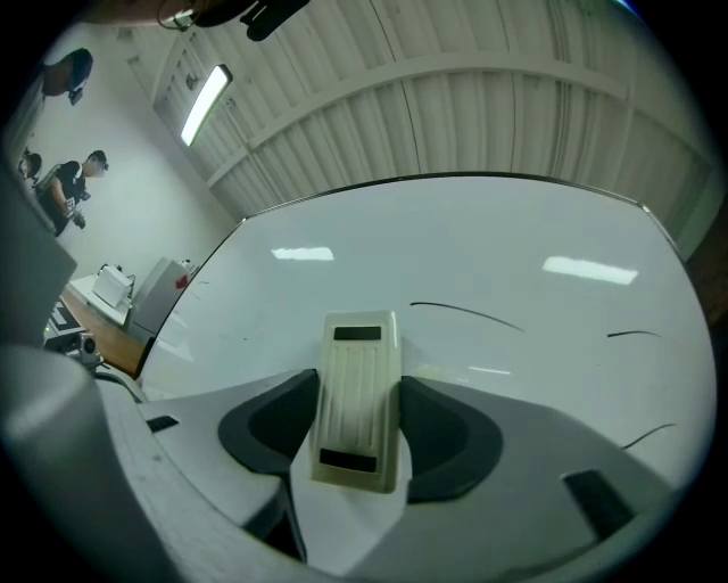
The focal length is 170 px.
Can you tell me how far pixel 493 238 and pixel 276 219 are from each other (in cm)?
45.2

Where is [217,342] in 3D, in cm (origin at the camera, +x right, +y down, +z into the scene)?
(-21.7, 7.7, 20.4)

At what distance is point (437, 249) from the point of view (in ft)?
0.544

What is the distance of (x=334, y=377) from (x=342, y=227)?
0.217 metres

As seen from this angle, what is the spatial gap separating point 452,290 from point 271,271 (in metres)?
0.252

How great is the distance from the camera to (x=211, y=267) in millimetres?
404

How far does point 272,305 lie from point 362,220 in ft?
0.568

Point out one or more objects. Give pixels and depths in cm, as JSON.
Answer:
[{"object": "eraser", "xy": [361, 393], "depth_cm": 8.5}]

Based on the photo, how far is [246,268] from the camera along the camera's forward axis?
297 millimetres

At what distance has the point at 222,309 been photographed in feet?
0.809

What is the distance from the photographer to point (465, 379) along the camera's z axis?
0.096m

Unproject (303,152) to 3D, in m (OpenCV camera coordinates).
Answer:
(-0.566, -1.278, 1.288)

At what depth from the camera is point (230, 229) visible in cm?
212.4

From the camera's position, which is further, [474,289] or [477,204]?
[477,204]

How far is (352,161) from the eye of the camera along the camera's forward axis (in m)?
1.257

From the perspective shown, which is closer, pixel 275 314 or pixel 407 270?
pixel 407 270

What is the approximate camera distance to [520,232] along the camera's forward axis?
140mm

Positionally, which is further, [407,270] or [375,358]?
[407,270]
